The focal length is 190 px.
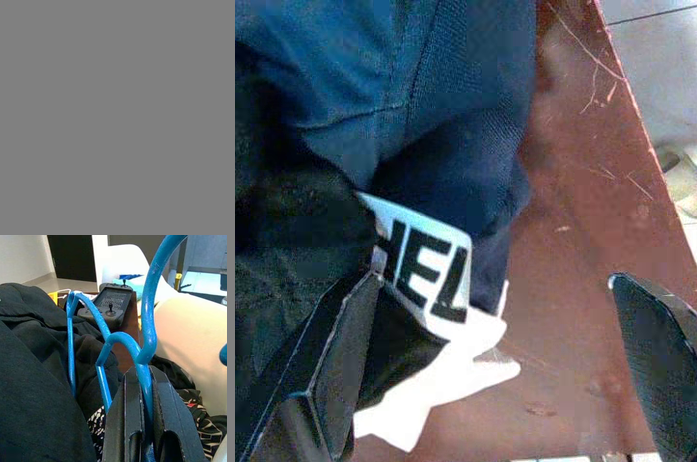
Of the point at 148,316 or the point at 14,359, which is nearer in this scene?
the point at 148,316

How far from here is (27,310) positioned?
0.720 ft

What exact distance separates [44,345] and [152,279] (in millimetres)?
136

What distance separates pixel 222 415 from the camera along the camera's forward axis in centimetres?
47.8

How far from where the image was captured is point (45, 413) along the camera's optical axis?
12.2cm

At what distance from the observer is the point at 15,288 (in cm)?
25.8

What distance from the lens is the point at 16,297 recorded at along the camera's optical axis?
24.0 cm

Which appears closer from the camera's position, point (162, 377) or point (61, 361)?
point (162, 377)

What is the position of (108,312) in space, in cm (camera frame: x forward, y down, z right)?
(43.8, -8.2, -1.0)

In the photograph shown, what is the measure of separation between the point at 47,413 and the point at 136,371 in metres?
0.069

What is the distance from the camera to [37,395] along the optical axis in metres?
0.128

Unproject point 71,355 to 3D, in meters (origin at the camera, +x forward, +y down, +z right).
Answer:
(0.195, 0.007, -0.042)

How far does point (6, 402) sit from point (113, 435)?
0.079 m

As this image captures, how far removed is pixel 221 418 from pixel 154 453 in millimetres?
487

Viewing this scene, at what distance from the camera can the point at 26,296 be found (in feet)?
0.847

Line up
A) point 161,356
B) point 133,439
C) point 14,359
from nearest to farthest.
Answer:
point 133,439 < point 14,359 < point 161,356

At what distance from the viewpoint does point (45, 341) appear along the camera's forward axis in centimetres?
18.7

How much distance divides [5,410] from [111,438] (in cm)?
7.7

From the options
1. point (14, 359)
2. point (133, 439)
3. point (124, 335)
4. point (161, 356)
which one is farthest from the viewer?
point (161, 356)

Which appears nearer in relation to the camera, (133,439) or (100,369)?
(133,439)

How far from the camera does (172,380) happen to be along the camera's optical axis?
1.833ft

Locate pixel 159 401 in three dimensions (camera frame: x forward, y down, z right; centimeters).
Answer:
(7.3, 2.0, 1.8)

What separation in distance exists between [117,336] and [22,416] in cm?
7.2
